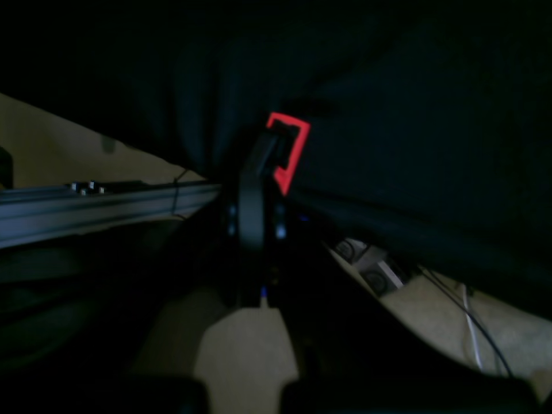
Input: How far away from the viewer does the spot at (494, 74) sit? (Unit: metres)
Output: 0.152 m
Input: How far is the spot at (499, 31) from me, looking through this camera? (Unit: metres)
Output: 0.149 m
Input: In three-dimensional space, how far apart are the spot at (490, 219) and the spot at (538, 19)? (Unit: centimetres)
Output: 8.9 cm
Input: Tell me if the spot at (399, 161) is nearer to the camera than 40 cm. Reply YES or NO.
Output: YES
